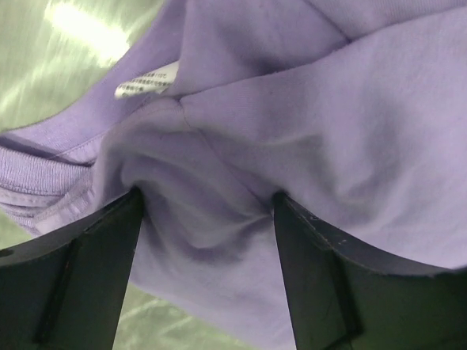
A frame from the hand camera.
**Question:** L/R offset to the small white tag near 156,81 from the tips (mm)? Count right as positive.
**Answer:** -19

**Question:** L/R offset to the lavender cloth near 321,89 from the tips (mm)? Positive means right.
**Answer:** 45

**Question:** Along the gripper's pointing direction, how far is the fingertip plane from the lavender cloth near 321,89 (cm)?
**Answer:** 1.6

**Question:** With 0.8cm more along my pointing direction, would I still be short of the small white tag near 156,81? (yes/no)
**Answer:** yes

